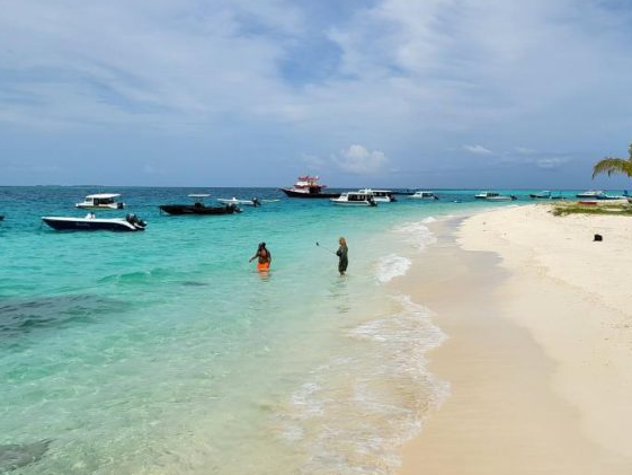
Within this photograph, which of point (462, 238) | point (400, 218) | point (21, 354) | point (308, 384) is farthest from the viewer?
point (400, 218)

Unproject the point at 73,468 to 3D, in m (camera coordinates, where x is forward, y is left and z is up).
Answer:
(6.55, 2.81, -2.69)

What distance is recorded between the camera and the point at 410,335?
37.1 ft

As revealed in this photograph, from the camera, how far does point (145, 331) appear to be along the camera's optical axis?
13.0 meters

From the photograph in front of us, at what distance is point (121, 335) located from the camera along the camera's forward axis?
12.7 meters

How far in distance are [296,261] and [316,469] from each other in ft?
62.2

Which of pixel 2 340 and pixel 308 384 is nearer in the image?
pixel 308 384

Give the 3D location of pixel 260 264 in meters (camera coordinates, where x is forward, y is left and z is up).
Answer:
(20.83, 2.14, -1.04)

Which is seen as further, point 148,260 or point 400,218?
point 400,218

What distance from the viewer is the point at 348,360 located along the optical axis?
9873 mm

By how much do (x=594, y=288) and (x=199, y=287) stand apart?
12.8 m

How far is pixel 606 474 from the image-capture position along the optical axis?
5.11 metres

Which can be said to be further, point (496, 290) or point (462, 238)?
point (462, 238)

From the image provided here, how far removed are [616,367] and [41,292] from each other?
17.8 metres

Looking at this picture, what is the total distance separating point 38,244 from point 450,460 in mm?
34444

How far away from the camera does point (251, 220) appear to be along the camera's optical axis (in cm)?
5527

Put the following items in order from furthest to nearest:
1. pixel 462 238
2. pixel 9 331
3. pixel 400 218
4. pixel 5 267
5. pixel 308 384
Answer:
pixel 400 218, pixel 462 238, pixel 5 267, pixel 9 331, pixel 308 384

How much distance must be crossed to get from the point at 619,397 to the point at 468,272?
12.7 metres

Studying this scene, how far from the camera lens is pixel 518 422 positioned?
652cm

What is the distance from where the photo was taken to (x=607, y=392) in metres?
7.07

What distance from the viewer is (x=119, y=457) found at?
22.1 ft

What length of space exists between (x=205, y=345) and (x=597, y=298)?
9.60 metres

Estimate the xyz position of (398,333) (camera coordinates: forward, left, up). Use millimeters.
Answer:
(11563, -1890, -2153)
